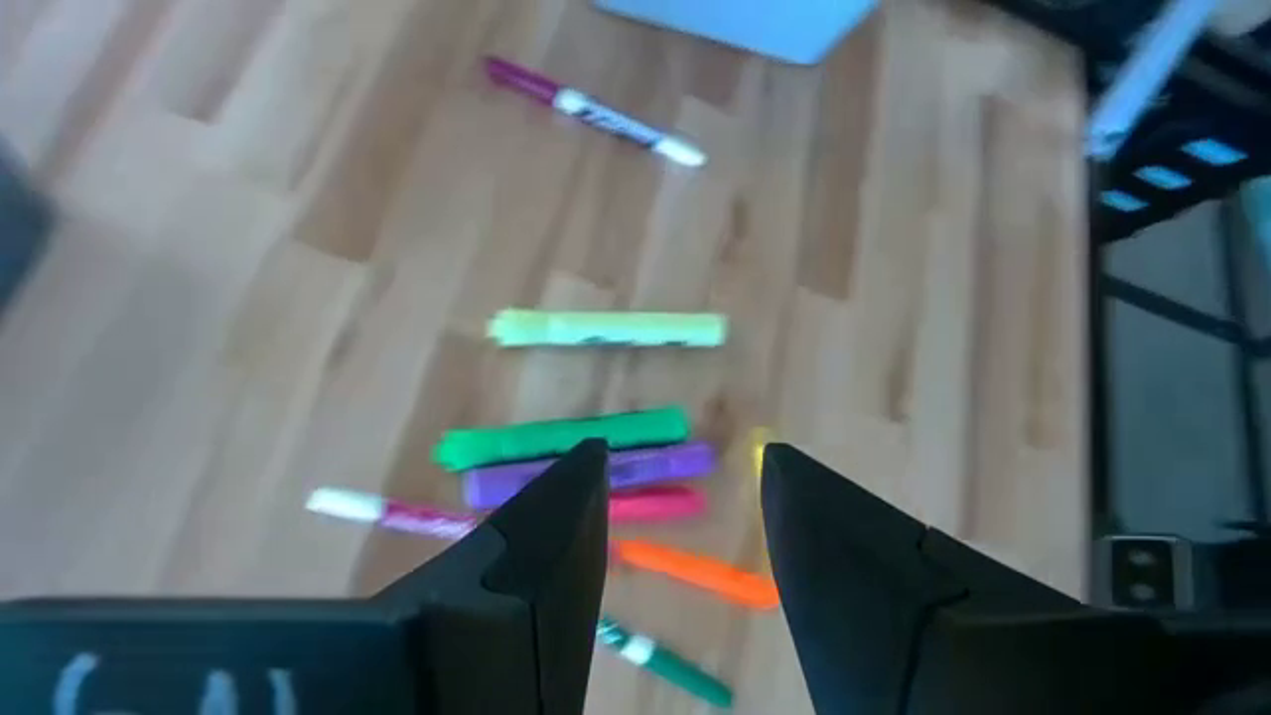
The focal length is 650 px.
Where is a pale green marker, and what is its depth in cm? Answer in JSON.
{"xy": [523, 328], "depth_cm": 31.8}
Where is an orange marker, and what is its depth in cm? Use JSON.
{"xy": [743, 586], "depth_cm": 31.7}
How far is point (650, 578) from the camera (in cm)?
31.3
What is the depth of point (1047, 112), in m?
0.498
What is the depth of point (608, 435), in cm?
31.2
